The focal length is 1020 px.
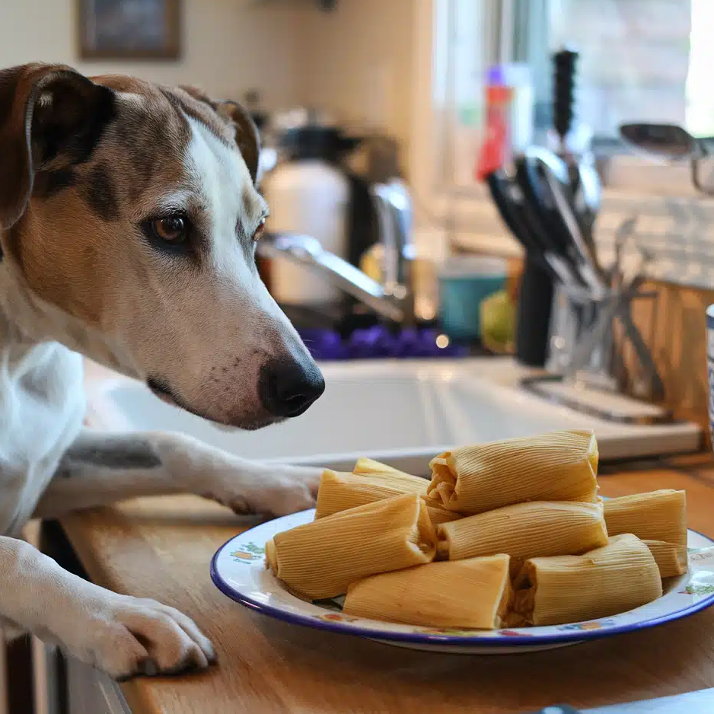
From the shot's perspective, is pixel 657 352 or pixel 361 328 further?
pixel 361 328

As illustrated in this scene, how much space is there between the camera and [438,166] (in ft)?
7.20

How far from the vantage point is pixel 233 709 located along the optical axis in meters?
0.62

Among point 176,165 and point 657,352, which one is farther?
point 657,352

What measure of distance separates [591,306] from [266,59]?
219 centimetres

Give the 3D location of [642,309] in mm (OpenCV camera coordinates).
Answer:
(414, -69, 1475)

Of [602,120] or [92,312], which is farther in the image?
[602,120]

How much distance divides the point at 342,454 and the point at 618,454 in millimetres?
324

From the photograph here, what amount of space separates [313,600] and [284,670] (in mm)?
61

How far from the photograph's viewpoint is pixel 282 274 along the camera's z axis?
229 cm

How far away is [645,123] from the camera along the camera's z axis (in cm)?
130

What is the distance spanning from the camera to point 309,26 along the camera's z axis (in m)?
3.26

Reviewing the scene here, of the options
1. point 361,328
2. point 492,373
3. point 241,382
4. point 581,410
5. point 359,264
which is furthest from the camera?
point 359,264

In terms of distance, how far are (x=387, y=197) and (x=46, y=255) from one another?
3.32ft

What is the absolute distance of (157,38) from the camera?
3241 mm

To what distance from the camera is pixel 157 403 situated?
4.97 feet

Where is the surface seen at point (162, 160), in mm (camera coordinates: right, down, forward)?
(-184, -186, 963)

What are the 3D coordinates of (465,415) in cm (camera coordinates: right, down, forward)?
(16, 9, 154)

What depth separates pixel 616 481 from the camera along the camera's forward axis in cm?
112

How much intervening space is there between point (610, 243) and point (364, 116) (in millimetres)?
1381

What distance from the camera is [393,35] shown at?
2.57m

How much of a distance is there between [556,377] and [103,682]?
2.98ft

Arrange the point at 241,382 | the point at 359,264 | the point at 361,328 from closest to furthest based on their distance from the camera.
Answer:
the point at 241,382 < the point at 361,328 < the point at 359,264
